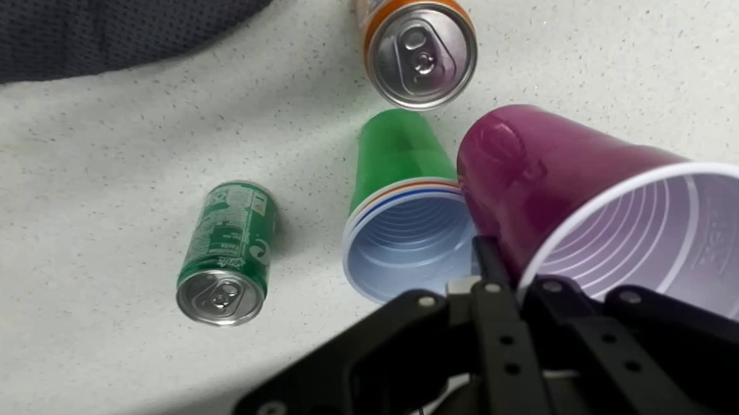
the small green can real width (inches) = 2.1
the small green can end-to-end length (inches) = 4.4
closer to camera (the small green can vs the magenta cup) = magenta cup
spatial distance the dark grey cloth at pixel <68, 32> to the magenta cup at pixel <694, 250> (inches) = 12.2
